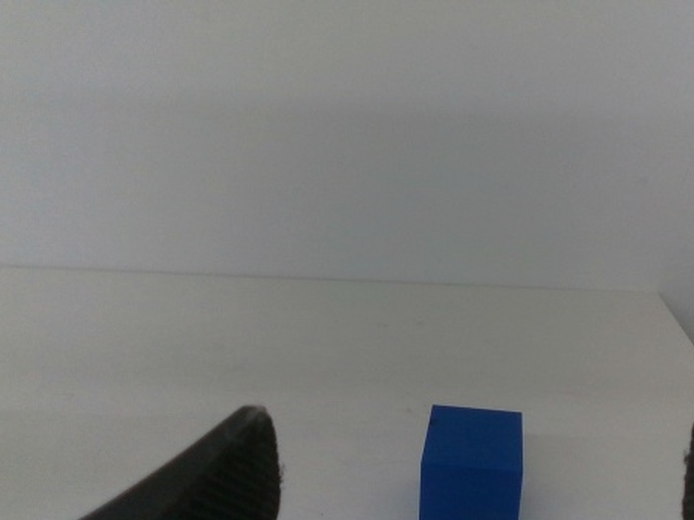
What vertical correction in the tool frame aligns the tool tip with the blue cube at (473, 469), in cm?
12.7 cm down.

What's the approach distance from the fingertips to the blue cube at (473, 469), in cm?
17.1 cm more.

